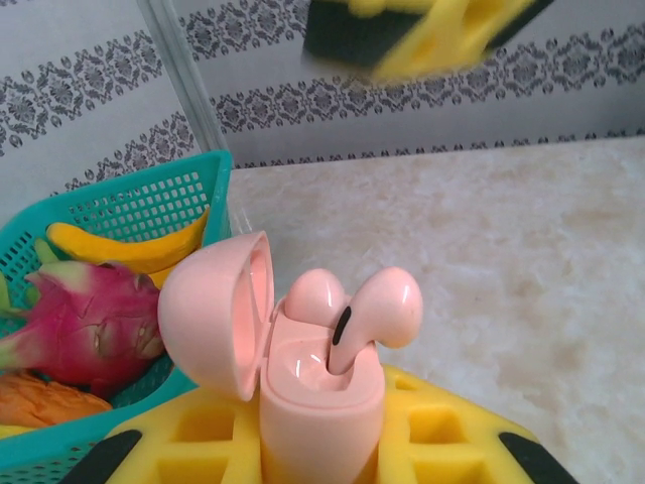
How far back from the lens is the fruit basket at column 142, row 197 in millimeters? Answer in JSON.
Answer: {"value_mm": 478}
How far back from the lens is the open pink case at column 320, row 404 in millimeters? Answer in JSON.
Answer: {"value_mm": 56}
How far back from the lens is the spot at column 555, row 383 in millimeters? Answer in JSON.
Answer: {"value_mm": 258}
